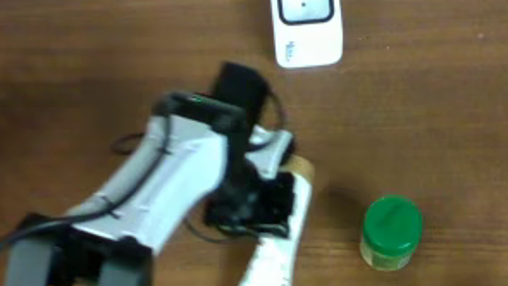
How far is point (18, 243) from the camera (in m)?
0.518
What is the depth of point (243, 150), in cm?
71.6
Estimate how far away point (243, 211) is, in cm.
81.8
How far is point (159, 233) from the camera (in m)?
0.582
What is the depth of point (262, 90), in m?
0.793
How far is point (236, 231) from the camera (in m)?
0.854
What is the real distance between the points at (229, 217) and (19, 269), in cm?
35.0
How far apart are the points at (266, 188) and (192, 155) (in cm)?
20.7
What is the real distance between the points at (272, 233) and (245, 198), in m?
0.063
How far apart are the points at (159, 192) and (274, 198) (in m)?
0.270
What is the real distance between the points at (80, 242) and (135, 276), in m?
0.057
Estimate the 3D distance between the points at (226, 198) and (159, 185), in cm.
22.1
